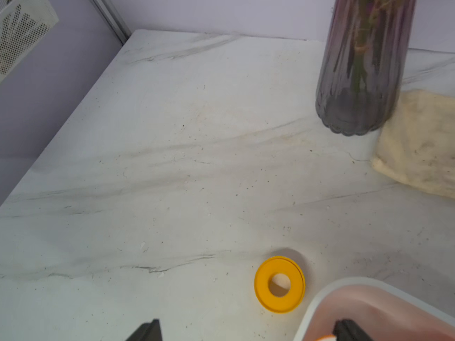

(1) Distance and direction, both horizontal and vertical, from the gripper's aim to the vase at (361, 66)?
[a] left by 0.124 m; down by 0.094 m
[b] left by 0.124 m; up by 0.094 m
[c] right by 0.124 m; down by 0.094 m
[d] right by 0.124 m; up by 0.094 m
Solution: [d]
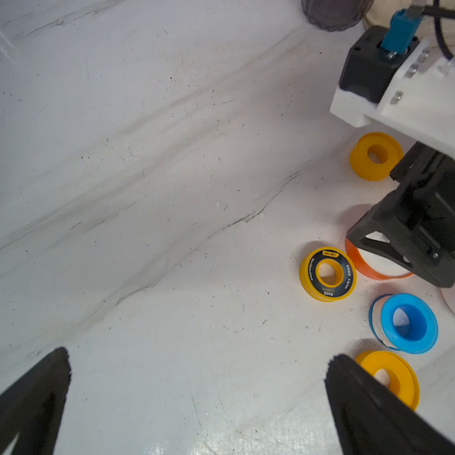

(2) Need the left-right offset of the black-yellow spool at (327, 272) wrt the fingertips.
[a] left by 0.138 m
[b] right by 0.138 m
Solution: [b]
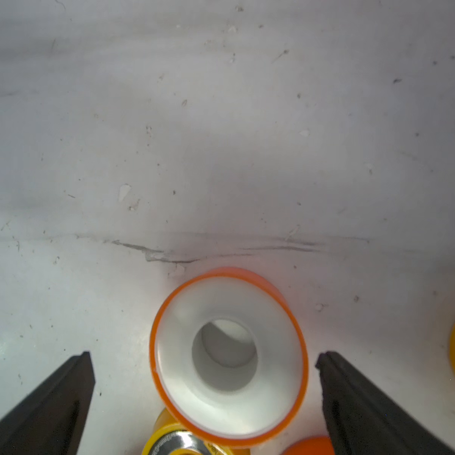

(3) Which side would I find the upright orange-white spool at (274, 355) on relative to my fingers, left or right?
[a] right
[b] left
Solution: [a]
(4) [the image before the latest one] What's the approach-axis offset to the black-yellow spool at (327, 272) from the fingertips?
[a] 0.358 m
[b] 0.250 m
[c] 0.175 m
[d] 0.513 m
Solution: [c]
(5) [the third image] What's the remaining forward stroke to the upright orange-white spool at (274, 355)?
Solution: 0.016 m.
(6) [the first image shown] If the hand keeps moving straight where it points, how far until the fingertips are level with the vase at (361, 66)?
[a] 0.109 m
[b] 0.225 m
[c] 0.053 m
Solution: [b]
